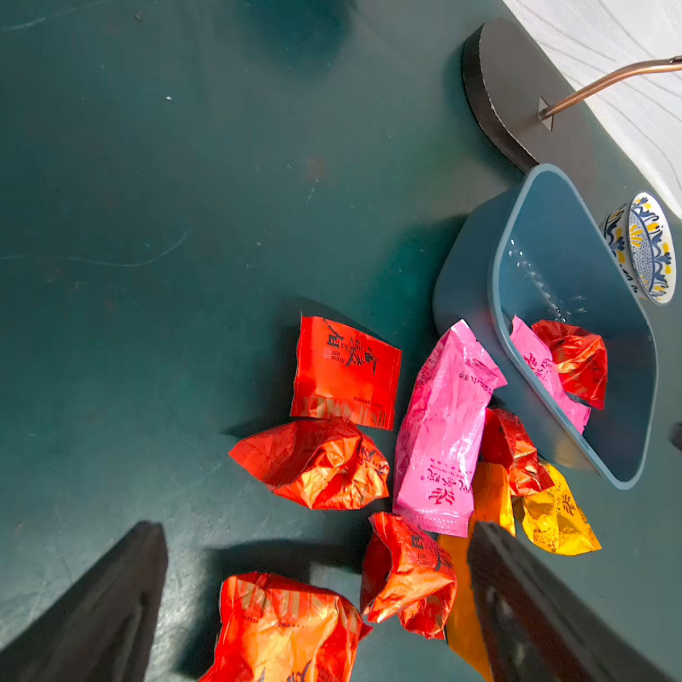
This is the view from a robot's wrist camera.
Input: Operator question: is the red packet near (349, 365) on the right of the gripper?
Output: Yes.
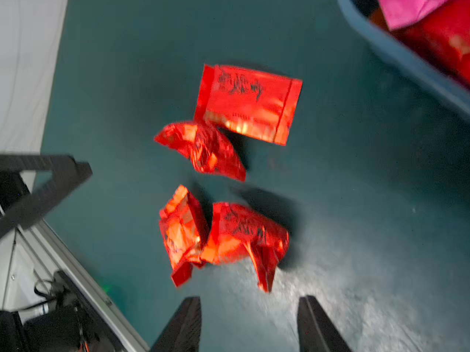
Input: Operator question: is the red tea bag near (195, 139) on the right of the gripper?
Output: No.
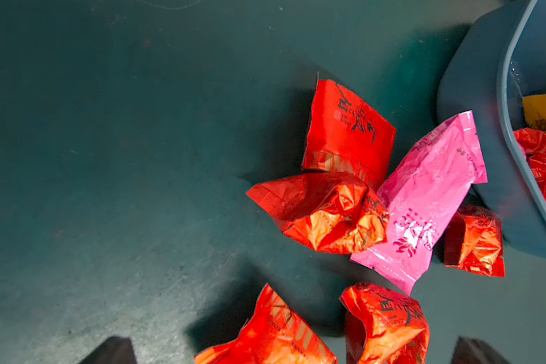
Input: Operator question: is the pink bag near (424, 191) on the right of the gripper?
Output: Yes.
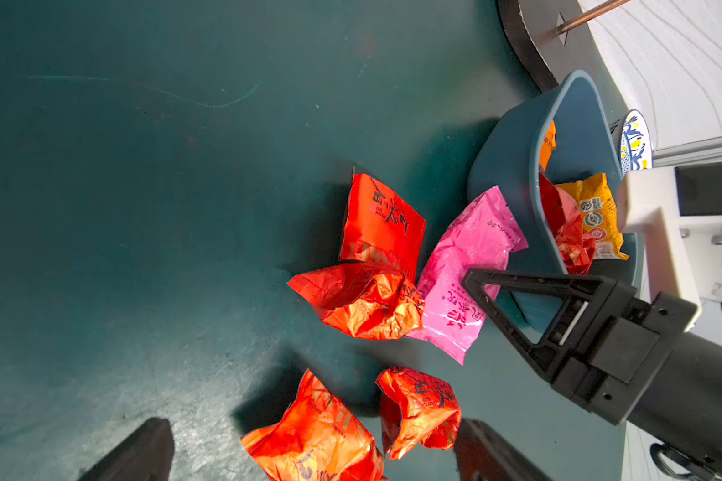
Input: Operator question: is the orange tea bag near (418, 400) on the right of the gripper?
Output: Yes.
